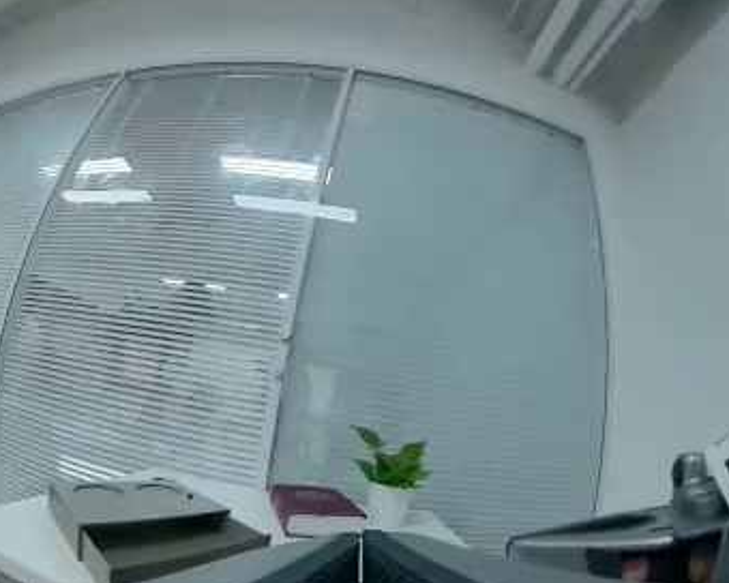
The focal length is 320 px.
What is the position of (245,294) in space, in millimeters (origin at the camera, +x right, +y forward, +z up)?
(-356, 953, -1)

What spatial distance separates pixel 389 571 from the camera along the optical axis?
0.071 m

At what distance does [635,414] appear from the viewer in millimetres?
939

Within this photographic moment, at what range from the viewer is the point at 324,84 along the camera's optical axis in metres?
1.352

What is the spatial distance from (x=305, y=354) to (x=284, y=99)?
41.99 inches

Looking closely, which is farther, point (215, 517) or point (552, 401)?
point (552, 401)

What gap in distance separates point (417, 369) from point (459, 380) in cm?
13.7

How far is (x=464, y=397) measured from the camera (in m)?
0.897

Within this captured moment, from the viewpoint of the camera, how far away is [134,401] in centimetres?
79.7

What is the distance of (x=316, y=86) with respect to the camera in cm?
134.3

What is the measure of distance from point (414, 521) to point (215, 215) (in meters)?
1.104

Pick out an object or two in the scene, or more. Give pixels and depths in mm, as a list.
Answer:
- box (138, 519): 295 mm

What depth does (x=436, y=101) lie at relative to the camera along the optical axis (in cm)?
136.6

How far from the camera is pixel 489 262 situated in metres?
1.078

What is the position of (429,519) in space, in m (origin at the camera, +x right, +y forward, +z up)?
(0.172, 0.667, -0.565)

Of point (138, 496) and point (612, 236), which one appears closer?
point (138, 496)

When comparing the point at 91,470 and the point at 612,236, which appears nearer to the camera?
the point at 91,470

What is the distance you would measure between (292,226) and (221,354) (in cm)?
46.2
